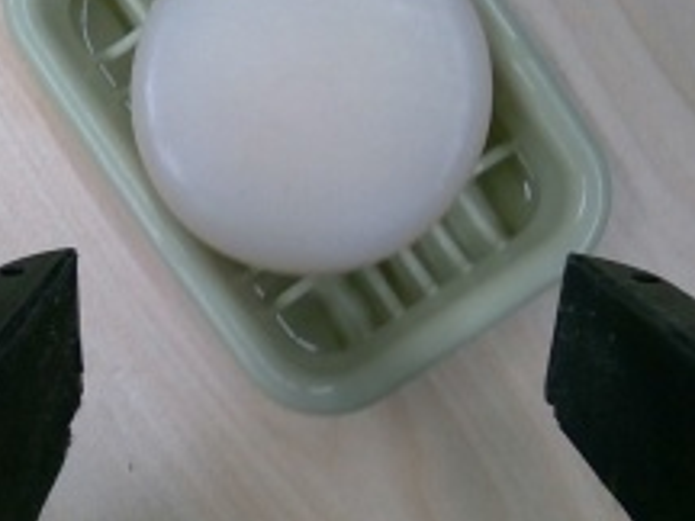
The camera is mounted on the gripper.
From pixel (133, 455) to the soap located at (310, 91) it is 10.9 cm.
From pixel (394, 339) to the dish located at (548, 204) it is 4.3 cm.
From pixel (27, 184) to pixel (484, 458) it is 13.5 cm.
From pixel (281, 461) to pixel (114, 40) it is 11.1 cm.
The camera is separated from the dish located at (548, 204) by 15.4 cm.
Seen from the camera, of pixel (394, 339) and the soap located at (310, 91) the further one is pixel (394, 339).
The scene depth at pixel (27, 184) is 16.8 cm.
